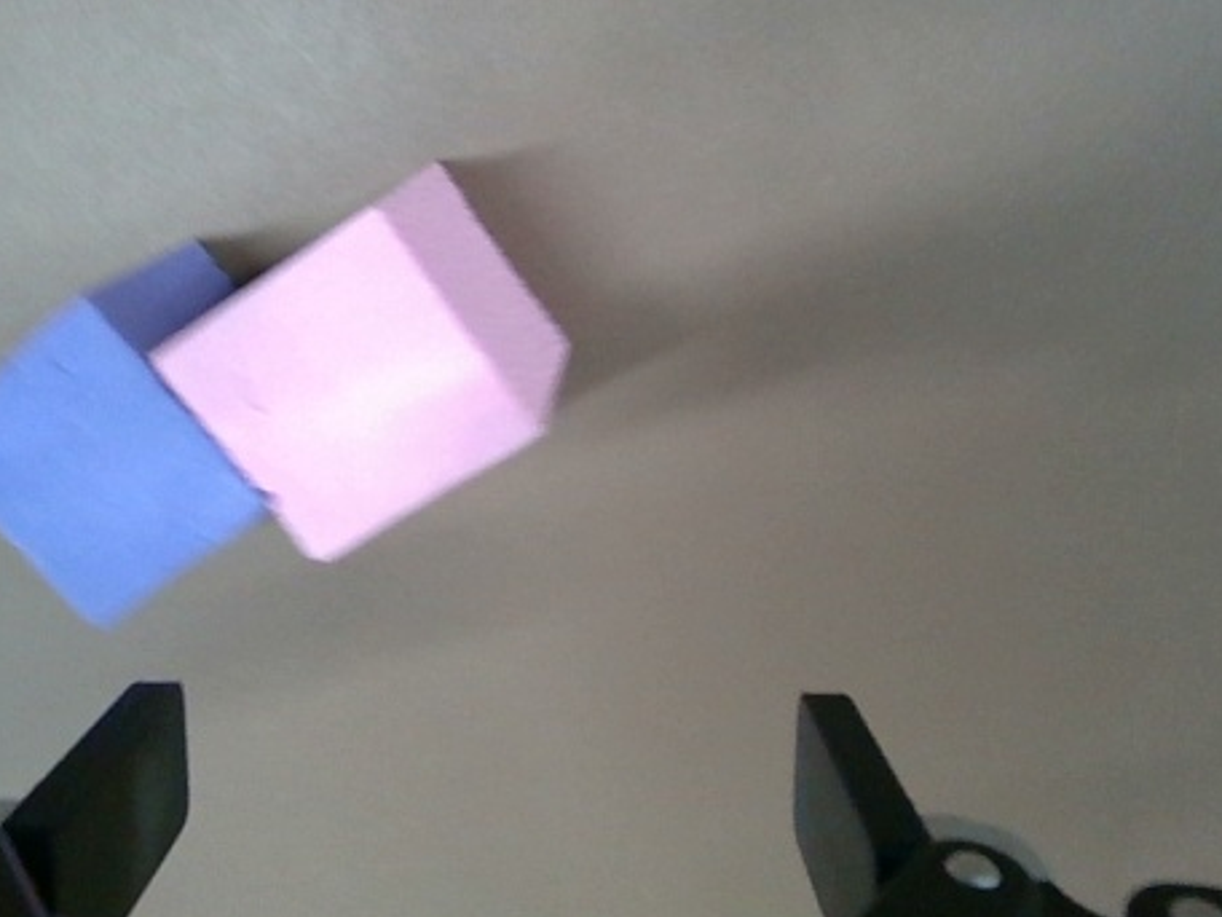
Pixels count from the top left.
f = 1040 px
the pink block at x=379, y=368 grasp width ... 8 centimeters.
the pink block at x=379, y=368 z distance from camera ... 22 centimeters.
